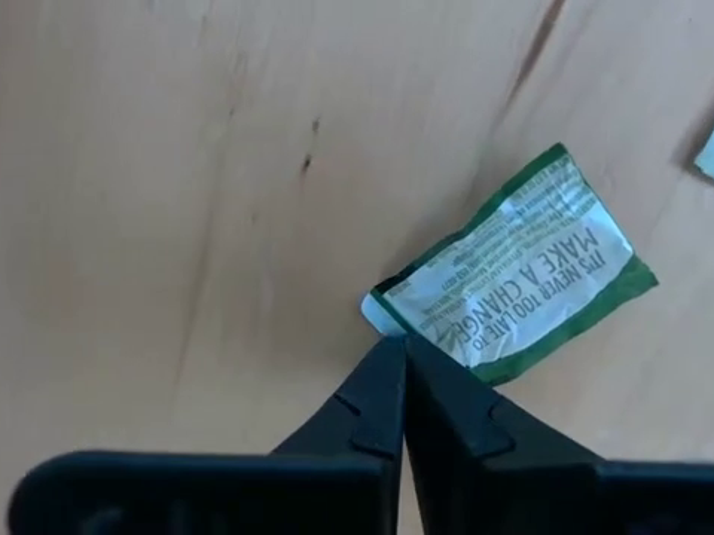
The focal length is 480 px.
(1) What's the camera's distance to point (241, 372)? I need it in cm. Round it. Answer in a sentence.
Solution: The z-distance from the camera to point (241, 372) is 10 centimeters.
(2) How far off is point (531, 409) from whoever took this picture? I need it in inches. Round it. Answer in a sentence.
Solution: Point (531, 409) appears at a camera distance of 5 inches.
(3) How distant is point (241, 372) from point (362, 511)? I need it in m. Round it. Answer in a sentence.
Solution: Taking depth into account, point (362, 511) and point (241, 372) are 0.07 meters apart.
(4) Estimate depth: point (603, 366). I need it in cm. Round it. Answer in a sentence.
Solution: From the viewpoint of this photo, point (603, 366) is 12 centimeters away.
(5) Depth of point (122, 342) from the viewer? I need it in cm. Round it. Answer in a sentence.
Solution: From where the picture was taken, point (122, 342) is about 9 centimeters away.
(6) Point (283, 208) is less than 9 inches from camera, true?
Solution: yes
